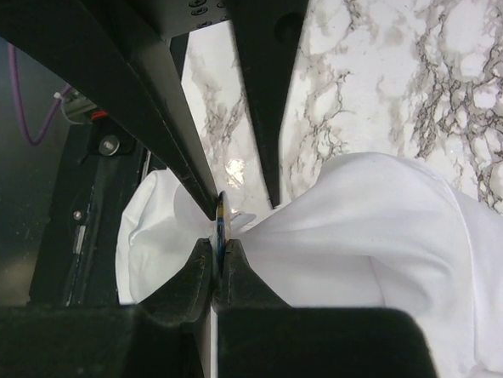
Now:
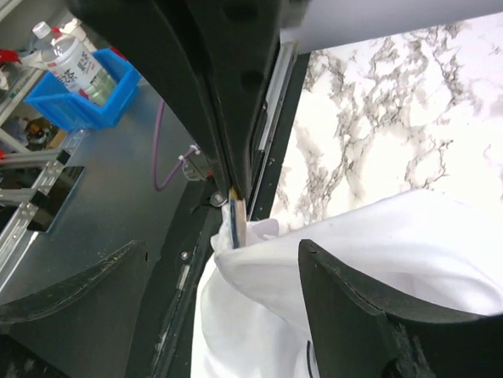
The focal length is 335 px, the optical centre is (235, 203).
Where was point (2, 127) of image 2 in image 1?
out of view
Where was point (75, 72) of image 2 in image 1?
out of view
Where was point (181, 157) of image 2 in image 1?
[57, 95]
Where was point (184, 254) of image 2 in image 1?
[77, 213]
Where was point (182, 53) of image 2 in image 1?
moved
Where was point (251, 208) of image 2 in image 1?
[147, 154]
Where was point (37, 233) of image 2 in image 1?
out of view
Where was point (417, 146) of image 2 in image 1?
[316, 77]
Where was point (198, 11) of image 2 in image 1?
moved
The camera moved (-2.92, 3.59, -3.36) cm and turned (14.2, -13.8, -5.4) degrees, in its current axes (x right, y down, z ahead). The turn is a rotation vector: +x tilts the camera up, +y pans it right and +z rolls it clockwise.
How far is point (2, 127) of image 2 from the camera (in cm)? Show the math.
In image 1: out of view, so can't triangulate
Depth by eye ≈ 191.6 cm
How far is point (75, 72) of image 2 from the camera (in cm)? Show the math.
In image 1: out of view, so can't triangulate
Depth by eye ≈ 69.1 cm
